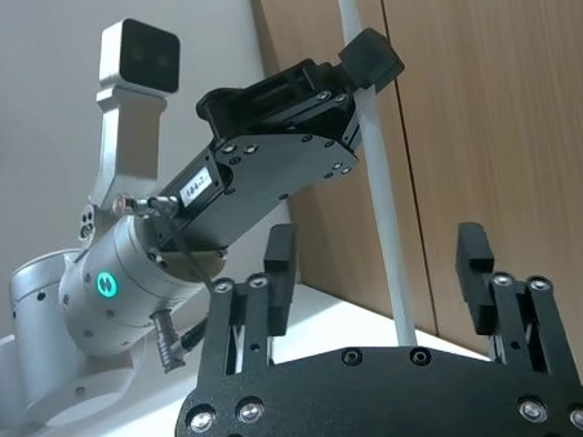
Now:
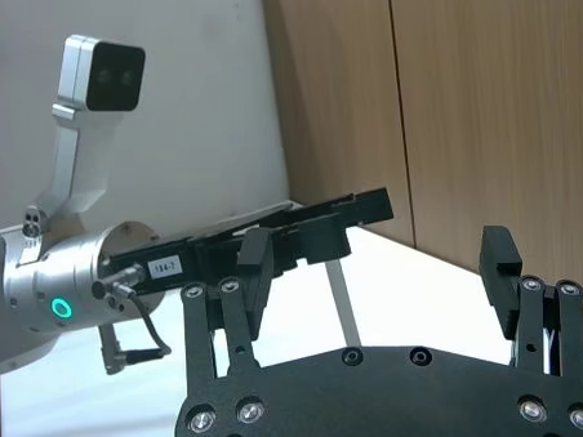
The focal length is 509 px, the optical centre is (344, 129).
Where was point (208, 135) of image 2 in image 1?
hidden
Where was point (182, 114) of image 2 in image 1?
hidden
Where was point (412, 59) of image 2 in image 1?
[421, 135]
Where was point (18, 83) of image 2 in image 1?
[17, 176]
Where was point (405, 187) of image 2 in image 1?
[422, 270]
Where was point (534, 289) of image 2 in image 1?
on the gripper
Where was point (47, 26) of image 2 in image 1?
[48, 117]
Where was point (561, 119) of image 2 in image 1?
out of view
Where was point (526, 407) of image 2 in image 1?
on the gripper
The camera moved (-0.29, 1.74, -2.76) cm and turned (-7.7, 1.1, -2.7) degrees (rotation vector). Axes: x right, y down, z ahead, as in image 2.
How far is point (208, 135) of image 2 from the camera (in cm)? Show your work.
In image 1: hidden, so can't triangulate
Estimated depth ≈ 92.0 cm
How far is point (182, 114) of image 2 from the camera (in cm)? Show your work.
In image 1: hidden, so can't triangulate
Estimated depth ≈ 88.6 cm
